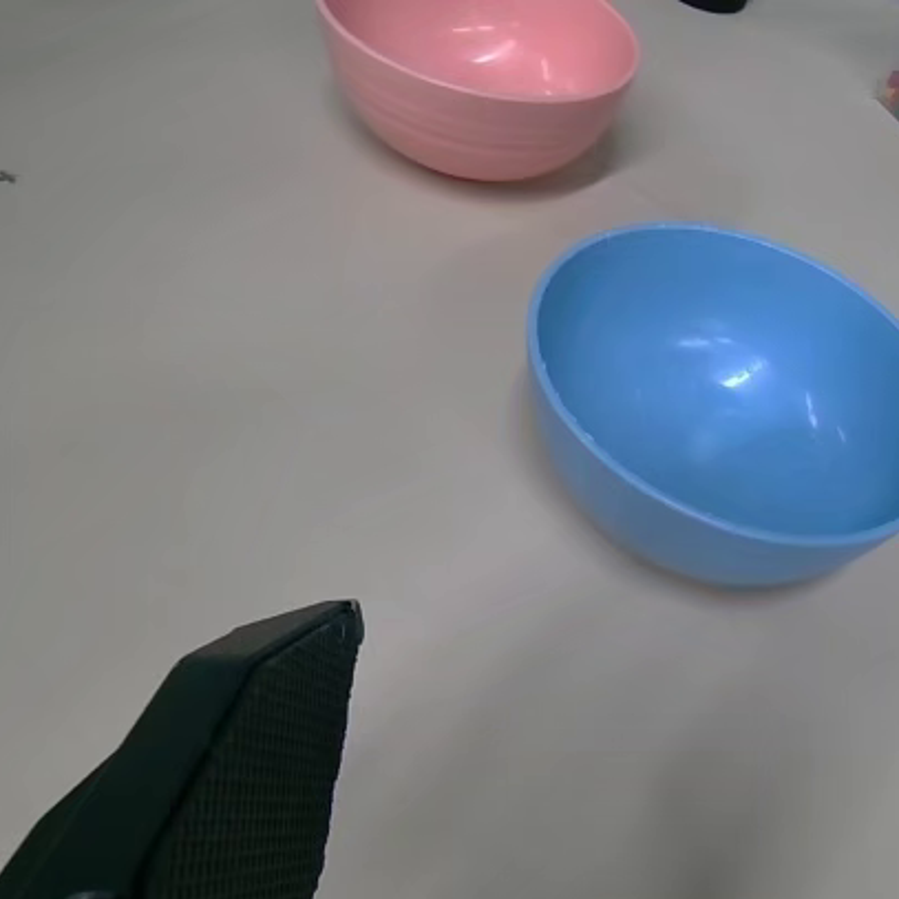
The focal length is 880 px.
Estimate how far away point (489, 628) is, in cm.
24.2
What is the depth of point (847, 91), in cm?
53.1
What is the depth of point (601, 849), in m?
0.211
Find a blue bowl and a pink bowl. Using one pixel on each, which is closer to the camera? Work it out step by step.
Blue bowl: at (749, 425), depth ≈ 30.7 cm
Pink bowl: at (453, 56), depth ≈ 40.1 cm
Compare the depths: 30.7 < 40.1
Closer to the camera: blue bowl
